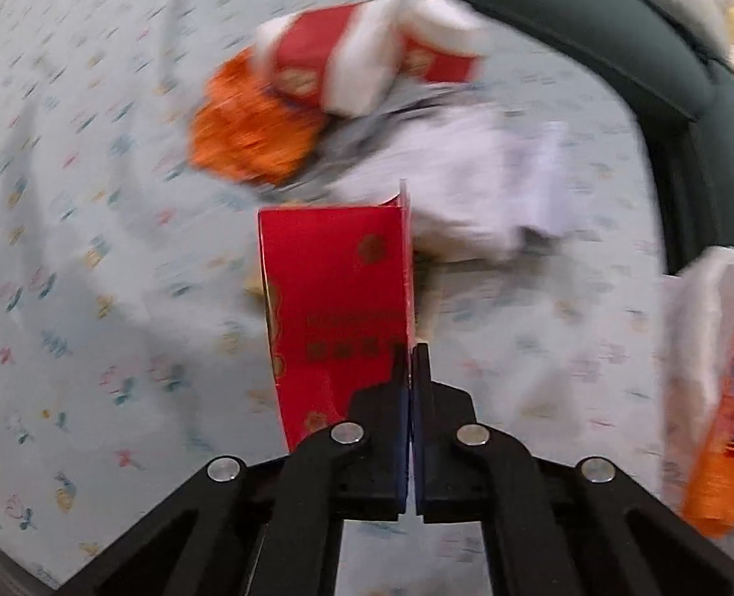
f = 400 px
In the real scene, the orange wrapper located at (255, 134) and the red envelope located at (339, 297) are separated by 155 mm, point to point.
The depth of the orange wrapper located at (255, 134) is 227 mm.
From the look of it, the red envelope located at (339, 297) is 126 mm from the camera.
Point (542, 344) has a depth from the camera of 230 mm.
Seen from the camera, of point (289, 258) and point (182, 36) the further one is point (182, 36).
Seen from the camera, point (662, 440) lies at a depth of 218 mm.
